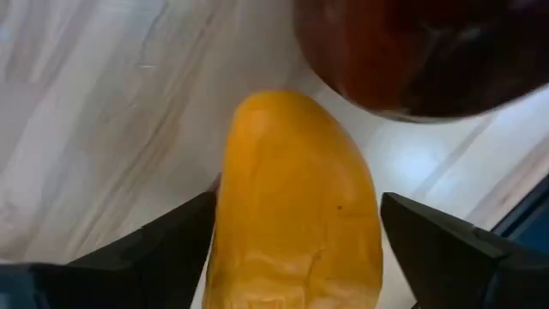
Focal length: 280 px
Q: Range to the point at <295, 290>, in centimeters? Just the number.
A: 8.0
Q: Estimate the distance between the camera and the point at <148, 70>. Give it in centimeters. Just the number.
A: 8.7
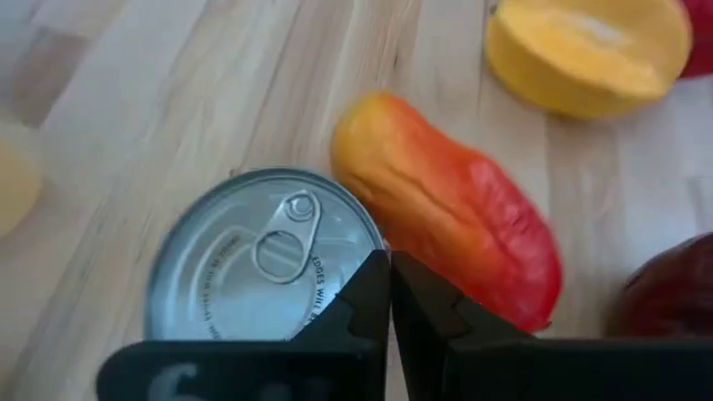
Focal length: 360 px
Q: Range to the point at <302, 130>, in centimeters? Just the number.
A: 19.4
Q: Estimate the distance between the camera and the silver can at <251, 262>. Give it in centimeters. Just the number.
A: 13.6
